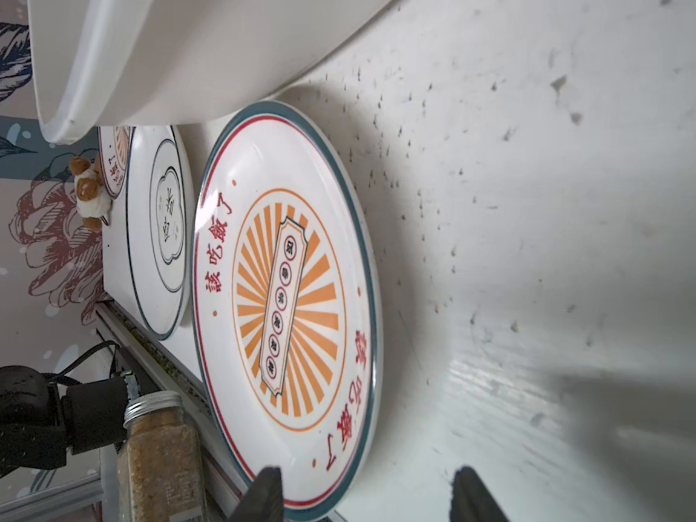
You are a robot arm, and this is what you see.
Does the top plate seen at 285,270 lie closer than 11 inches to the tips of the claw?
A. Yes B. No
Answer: A
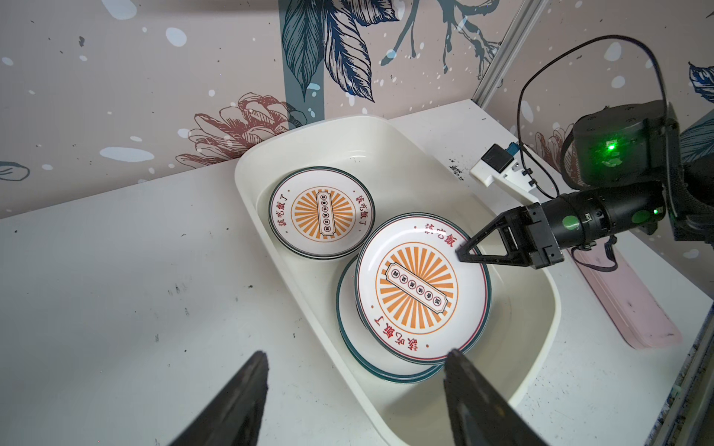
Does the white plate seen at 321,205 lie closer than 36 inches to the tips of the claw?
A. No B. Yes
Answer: B
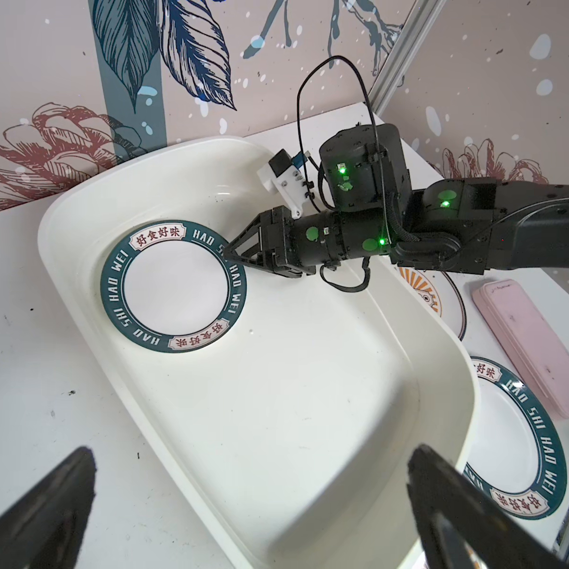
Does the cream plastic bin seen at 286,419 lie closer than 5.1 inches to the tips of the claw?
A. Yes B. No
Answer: B
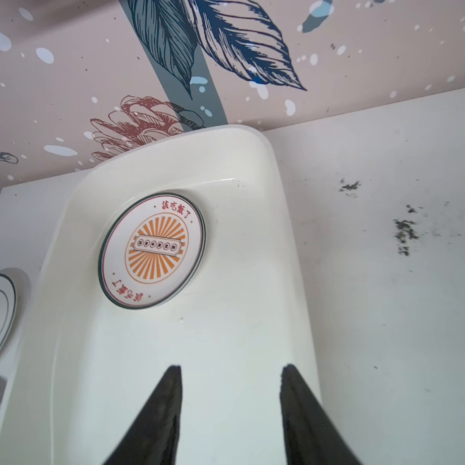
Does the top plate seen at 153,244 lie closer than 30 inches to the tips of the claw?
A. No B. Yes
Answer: B
